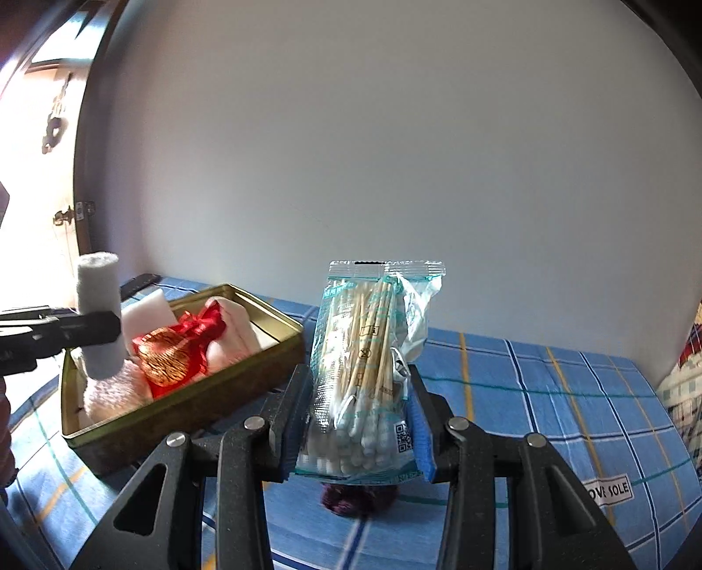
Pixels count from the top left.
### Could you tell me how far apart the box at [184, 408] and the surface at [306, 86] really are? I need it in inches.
about 17.3 in

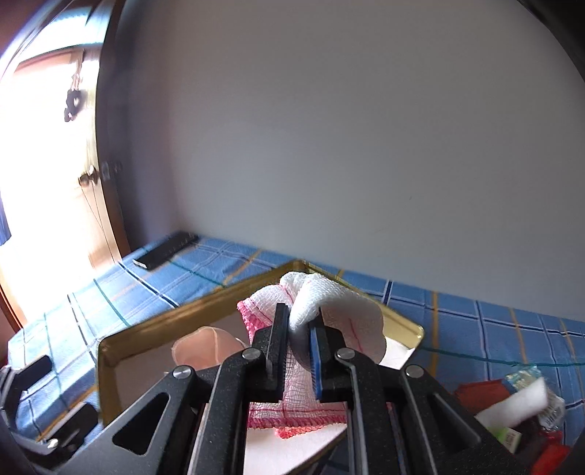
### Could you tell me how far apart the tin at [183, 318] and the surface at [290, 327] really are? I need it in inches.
about 6.5 in

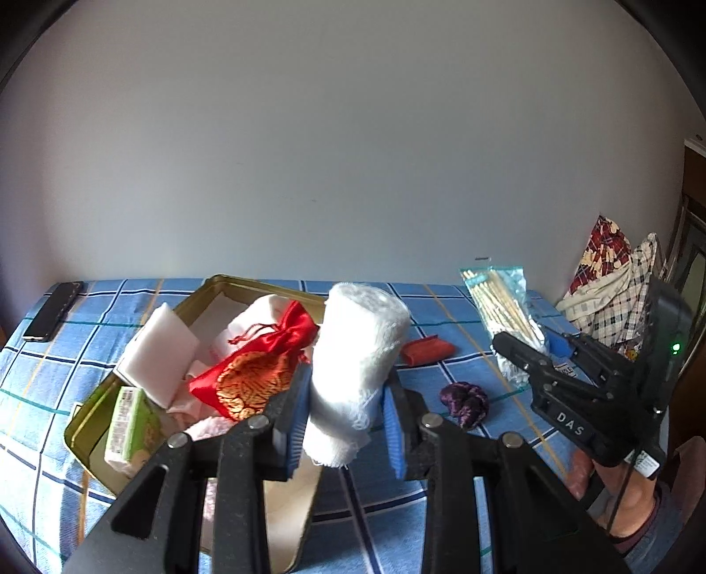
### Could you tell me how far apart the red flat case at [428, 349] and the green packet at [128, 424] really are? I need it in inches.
about 12.8 in

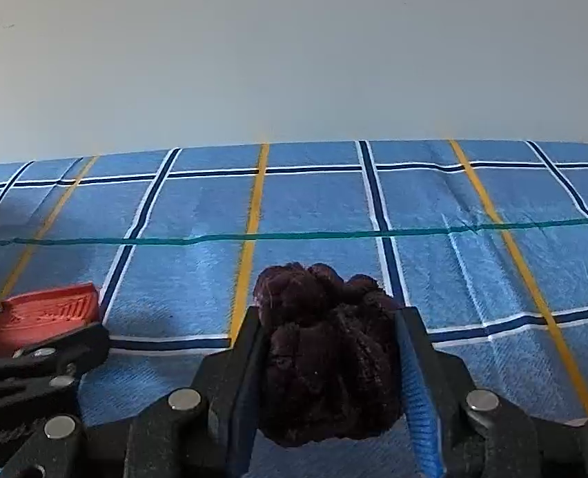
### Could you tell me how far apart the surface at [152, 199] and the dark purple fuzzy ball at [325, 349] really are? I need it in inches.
about 9.2 in

